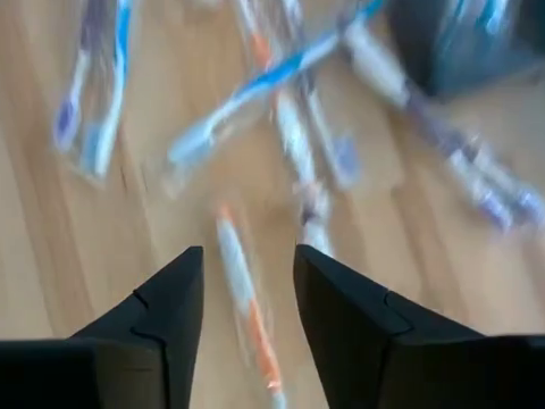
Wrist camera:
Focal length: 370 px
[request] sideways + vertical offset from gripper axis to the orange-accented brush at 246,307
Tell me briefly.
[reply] Go 0.5 centimeters right and 8.7 centimeters down.
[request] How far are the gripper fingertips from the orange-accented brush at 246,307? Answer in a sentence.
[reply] The Euclidean distance from the gripper fingertips to the orange-accented brush at 246,307 is 13.0 centimeters.
